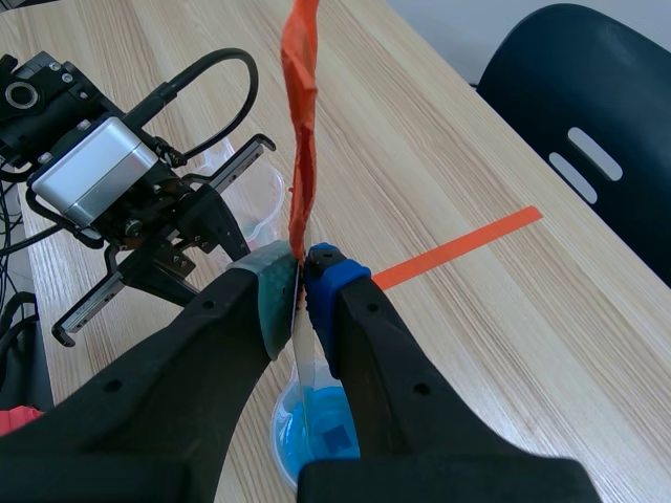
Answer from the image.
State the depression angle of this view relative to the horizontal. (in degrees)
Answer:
60 deg.
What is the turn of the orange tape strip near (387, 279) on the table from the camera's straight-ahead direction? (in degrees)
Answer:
61 deg.
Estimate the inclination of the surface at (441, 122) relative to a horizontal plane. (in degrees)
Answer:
0 deg.
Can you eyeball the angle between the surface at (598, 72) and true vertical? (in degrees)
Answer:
45 deg.
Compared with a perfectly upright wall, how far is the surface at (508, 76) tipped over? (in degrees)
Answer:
14 deg.
